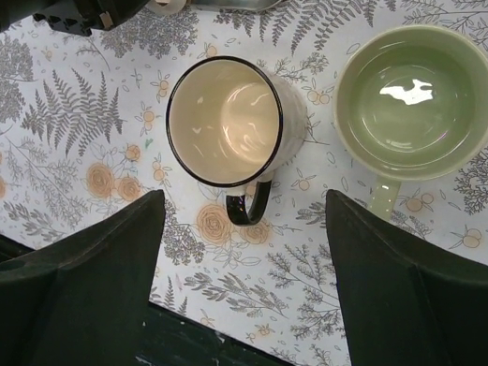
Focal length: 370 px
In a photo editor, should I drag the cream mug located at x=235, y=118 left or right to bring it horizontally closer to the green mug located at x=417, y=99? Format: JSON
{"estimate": "right"}
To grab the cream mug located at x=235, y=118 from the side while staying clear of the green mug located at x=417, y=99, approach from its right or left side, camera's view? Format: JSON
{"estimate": "left"}
